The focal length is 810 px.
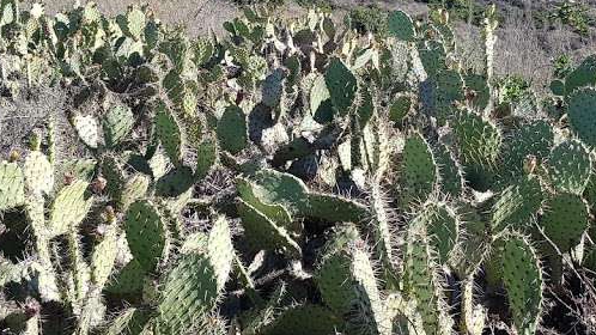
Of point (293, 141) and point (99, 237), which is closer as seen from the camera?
point (99, 237)

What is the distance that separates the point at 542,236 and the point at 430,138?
1085mm

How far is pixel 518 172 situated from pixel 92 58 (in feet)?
8.39

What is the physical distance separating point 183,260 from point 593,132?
1.74 metres

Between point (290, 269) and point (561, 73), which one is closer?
point (290, 269)

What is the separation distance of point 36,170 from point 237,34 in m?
2.44

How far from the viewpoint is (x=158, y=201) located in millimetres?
2588

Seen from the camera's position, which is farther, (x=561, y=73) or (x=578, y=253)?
(x=561, y=73)

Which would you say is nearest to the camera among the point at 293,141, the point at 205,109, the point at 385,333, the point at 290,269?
the point at 385,333

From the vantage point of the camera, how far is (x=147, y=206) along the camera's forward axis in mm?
2205

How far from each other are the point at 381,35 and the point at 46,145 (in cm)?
297

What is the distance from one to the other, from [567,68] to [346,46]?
5.27ft

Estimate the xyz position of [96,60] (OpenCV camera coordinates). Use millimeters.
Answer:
(-1076, -573, 4332)

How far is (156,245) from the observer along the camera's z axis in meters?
2.19

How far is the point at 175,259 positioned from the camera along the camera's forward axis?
2.11 m

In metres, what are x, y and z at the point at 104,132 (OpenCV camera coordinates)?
(-0.71, -0.13, 3.00)

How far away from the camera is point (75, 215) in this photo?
2411 mm

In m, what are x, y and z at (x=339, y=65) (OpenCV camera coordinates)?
(0.15, -0.38, 2.96)

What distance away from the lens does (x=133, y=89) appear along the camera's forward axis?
4.06m

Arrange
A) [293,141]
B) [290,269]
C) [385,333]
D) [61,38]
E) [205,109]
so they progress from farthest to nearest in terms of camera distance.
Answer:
[61,38] > [205,109] > [293,141] > [290,269] > [385,333]

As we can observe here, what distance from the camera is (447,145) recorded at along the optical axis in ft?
9.19

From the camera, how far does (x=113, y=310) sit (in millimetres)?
2230

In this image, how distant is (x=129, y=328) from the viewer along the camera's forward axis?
80.3 inches
